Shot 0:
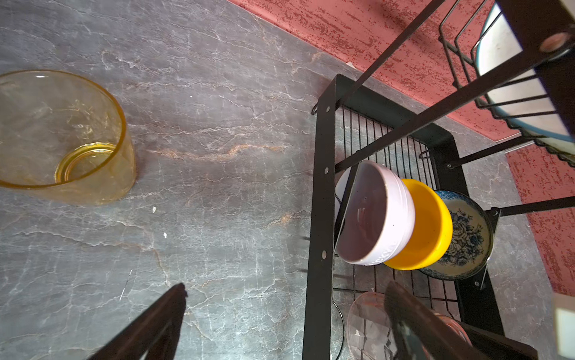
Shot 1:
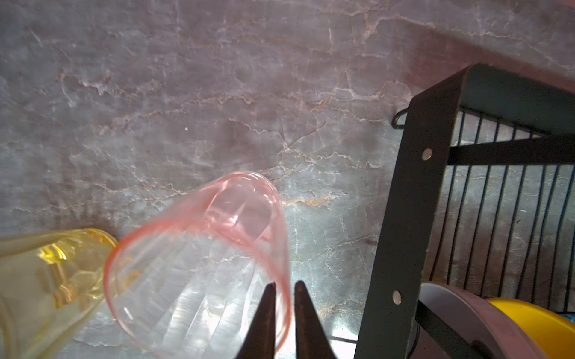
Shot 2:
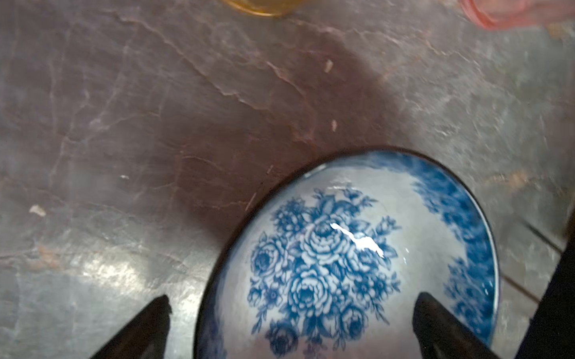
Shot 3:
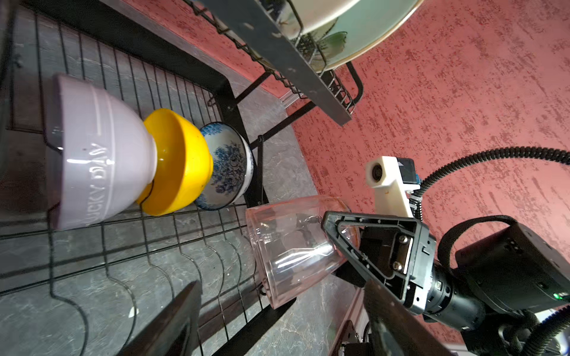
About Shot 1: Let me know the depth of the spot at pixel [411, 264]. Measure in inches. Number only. 5.2
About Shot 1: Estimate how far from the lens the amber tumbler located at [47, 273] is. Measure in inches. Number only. 4.5
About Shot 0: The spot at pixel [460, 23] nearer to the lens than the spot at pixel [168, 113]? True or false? False
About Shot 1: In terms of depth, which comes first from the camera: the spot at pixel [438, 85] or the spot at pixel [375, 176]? spot at pixel [438, 85]
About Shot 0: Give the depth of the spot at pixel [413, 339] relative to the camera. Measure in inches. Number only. 3.1
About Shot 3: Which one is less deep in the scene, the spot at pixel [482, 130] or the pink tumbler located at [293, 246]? pink tumbler located at [293, 246]
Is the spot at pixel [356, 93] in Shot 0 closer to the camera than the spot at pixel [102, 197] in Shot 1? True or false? False
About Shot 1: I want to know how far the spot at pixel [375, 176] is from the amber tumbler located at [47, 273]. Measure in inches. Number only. 9.6
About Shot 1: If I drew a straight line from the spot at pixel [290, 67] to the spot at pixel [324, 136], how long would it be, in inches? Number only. 2.7
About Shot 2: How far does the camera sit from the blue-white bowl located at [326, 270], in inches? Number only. 5.8
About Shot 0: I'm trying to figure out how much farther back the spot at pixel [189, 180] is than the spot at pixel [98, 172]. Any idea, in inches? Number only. 4.1
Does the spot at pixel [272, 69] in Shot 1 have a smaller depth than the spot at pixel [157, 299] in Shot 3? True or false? True
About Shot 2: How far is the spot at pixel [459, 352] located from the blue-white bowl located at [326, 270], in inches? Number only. 3.1
